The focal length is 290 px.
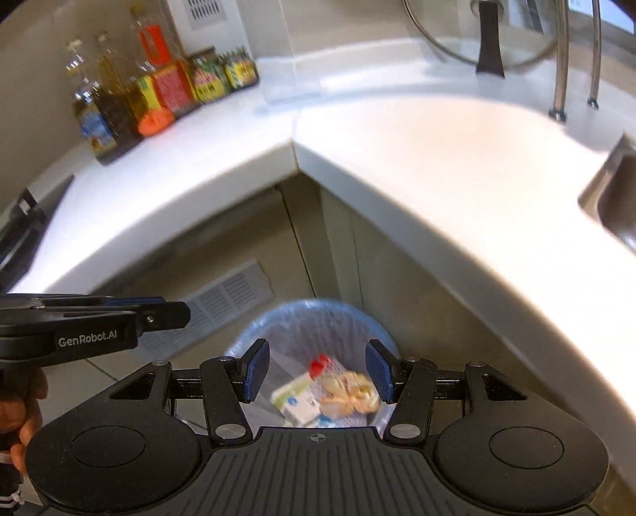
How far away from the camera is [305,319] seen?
45.1 centimetres

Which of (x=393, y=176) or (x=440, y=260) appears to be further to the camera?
(x=393, y=176)

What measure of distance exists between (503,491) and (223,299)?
1.273 feet

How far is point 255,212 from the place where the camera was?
1.100 ft

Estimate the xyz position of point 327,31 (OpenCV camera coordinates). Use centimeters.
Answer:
(1.9, -42.9, 39.4)

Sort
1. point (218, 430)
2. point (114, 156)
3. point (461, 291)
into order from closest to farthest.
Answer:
1. point (218, 430)
2. point (461, 291)
3. point (114, 156)

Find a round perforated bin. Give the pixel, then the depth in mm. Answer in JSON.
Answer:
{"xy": [313, 317], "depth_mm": 451}

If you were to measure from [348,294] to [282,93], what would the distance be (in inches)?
14.13

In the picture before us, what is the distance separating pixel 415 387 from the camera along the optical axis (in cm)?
7.7

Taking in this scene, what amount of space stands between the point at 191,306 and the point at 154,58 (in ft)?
1.593

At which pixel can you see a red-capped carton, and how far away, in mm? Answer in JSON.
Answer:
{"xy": [296, 401], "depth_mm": 426}

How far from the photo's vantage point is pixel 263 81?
1.752 feet

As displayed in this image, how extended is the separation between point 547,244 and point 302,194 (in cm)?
27.9

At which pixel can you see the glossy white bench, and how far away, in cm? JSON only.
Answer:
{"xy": [417, 158], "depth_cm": 21.7}

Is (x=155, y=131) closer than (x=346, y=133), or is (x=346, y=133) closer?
(x=346, y=133)

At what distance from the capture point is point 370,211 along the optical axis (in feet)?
0.722

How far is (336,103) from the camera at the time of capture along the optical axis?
345 mm

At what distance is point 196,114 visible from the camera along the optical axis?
488 mm

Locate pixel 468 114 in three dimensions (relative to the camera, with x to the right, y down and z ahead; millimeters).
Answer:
(172, -181, 271)

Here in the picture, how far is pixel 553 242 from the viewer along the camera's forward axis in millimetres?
137
